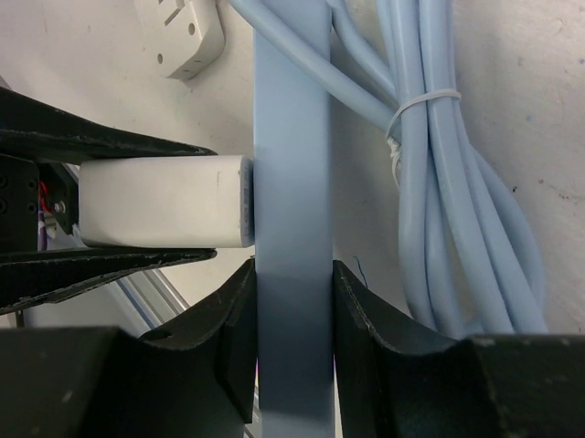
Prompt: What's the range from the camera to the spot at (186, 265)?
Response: about 270 mm

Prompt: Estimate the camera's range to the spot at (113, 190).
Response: about 118 mm

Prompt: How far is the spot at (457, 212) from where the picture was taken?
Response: about 95 mm

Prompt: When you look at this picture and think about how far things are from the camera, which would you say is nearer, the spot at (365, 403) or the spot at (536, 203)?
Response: the spot at (365, 403)

